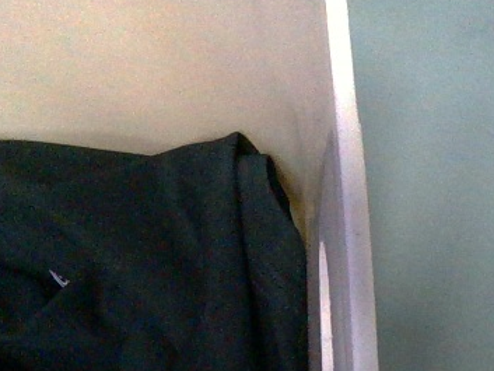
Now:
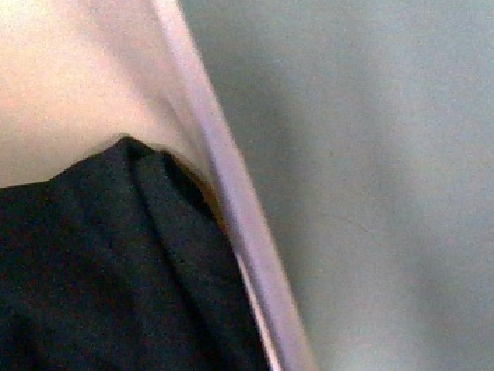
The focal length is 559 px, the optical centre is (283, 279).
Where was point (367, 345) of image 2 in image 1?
out of view
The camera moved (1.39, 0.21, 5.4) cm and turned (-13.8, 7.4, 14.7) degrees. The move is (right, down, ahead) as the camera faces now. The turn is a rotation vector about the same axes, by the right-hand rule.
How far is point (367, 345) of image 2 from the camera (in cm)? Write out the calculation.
Same point in image 1: out of view, so can't triangulate
Depth by eye ≈ 28.7 cm
